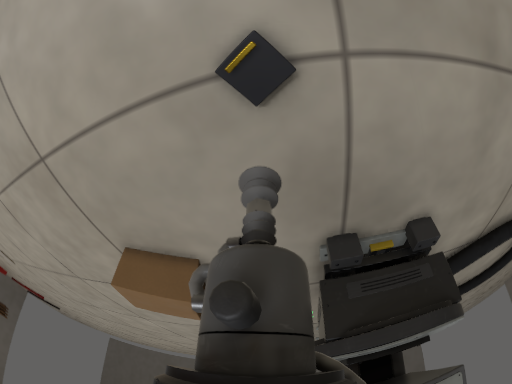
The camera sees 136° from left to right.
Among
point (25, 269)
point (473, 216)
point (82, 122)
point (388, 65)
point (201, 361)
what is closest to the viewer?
point (201, 361)

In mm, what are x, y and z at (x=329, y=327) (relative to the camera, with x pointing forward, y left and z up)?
(342, -141, -260)

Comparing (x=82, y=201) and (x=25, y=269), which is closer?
(x=82, y=201)

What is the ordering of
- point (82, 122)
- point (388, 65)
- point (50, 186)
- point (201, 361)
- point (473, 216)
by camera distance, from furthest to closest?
point (473, 216) → point (50, 186) → point (82, 122) → point (388, 65) → point (201, 361)

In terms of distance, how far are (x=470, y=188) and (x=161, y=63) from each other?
0.654m

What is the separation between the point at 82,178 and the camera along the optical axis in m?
0.347

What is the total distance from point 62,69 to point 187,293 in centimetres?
51.1

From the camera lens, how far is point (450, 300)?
0.922 feet

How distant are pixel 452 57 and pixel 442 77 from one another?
38 mm

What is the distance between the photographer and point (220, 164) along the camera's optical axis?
32.3 centimetres

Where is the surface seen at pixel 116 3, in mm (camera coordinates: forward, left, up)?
(153, 173, 233)

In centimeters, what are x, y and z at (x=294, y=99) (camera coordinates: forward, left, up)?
(25.2, -4.8, 11.6)

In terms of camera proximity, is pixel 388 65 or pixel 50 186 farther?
pixel 50 186

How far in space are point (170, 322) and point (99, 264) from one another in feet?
2.565

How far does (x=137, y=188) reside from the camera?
361 millimetres

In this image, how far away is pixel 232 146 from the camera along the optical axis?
301mm

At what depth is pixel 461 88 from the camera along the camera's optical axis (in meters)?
0.200

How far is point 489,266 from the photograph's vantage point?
72.7 centimetres

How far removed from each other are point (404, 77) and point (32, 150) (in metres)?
0.709

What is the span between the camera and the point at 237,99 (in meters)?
0.254

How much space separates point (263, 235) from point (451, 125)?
383 mm

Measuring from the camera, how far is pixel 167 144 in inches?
11.79

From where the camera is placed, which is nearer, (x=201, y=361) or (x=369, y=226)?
(x=201, y=361)
